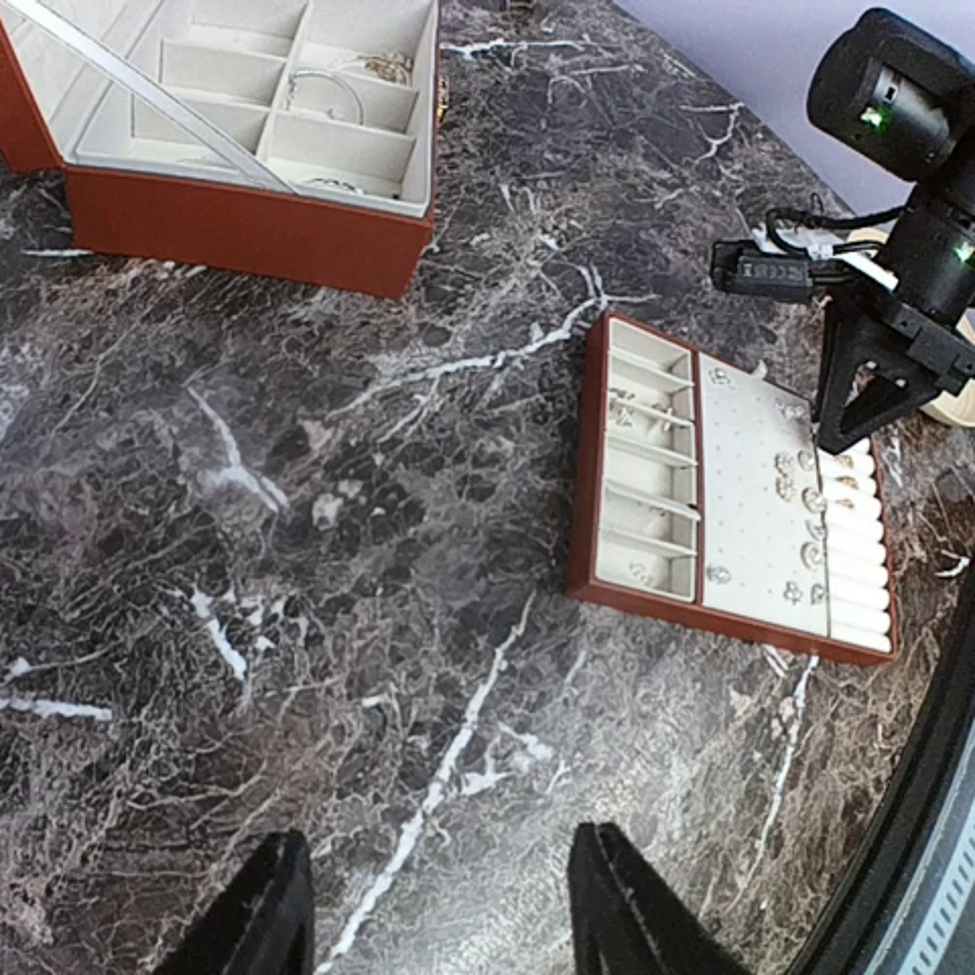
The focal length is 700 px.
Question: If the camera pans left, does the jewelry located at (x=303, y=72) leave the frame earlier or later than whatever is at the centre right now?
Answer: Later

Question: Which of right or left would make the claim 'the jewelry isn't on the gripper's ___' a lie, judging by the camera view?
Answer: Left

